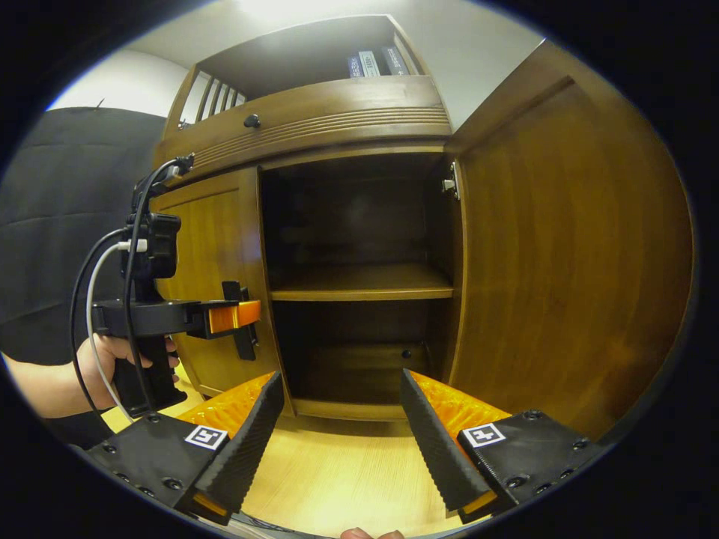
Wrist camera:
Please report the distance between the lens and the dark knob at (251, 120). Measure in meters. Return JSON.
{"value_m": 0.261}
Identify the one closer to the camera: the spot at pixel (510, 375) or the spot at pixel (201, 162). Return JSON.
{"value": "spot at pixel (510, 375)"}
If I'm looking through this camera, how far away is the spot at pixel (177, 190), in meters? Return JSON.
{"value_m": 0.312}
